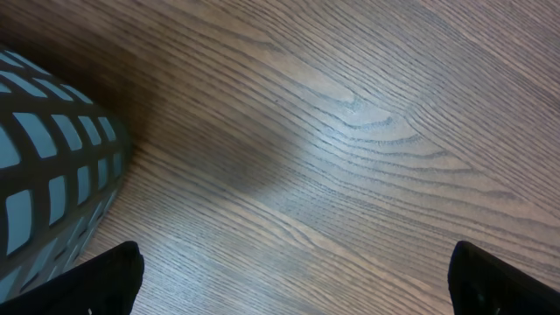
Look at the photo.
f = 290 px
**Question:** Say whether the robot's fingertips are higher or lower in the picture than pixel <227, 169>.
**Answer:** Lower

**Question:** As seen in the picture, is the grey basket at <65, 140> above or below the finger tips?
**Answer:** Above

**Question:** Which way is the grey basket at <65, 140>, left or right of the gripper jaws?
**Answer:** Left

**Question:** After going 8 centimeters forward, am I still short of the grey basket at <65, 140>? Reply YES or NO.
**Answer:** NO

